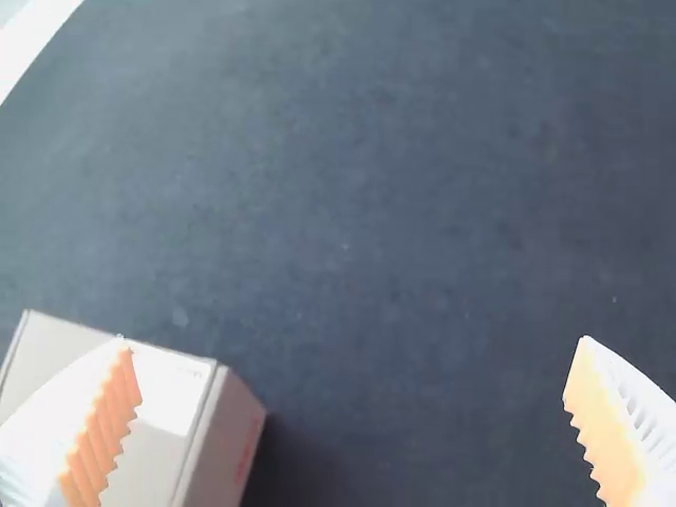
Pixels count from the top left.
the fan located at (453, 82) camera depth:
No fan in this image
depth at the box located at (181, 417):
306 mm
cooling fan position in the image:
Not found
